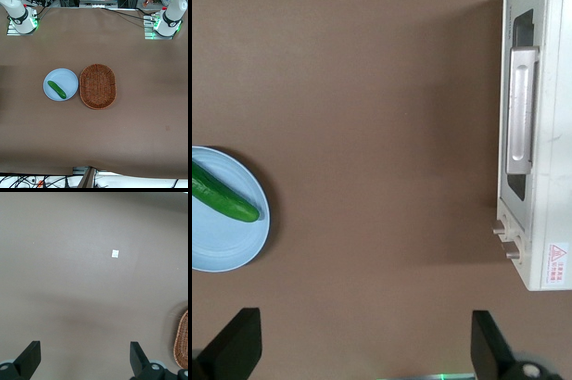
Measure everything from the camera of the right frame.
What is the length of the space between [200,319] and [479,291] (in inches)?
21.31

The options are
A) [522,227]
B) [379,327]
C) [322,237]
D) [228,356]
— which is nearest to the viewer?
[228,356]

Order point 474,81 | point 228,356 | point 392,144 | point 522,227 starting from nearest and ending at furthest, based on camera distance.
point 228,356 < point 522,227 < point 474,81 < point 392,144

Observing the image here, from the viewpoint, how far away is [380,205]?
0.615m

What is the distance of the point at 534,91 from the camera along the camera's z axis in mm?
362

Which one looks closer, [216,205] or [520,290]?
[216,205]

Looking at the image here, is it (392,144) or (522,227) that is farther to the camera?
(392,144)

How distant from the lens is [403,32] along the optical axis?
0.527m

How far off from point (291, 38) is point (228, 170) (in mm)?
236

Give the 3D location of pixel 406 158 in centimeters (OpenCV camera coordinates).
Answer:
(4.1, -5.1, 58.7)

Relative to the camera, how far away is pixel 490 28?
51.8 centimetres

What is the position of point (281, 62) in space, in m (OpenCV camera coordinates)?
(-0.154, -0.196, 0.551)

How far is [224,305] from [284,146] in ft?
1.117

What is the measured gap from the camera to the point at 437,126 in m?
0.568

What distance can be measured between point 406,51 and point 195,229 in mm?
470

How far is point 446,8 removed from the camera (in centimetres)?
51.3

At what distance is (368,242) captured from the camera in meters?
0.638

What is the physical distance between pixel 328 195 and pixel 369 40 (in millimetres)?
259

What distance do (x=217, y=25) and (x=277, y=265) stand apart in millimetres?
409

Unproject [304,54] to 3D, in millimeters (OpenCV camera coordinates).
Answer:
(-118, -207, 545)

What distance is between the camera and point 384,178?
0.600 metres

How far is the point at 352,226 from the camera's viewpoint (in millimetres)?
630

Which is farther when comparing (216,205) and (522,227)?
(216,205)
